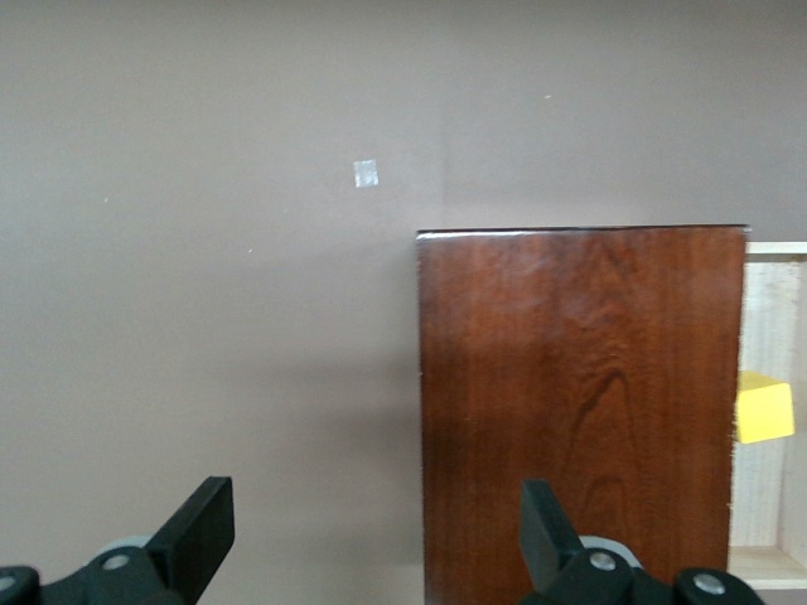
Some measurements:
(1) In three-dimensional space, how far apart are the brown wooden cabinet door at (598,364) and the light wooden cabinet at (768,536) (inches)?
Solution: 12.1
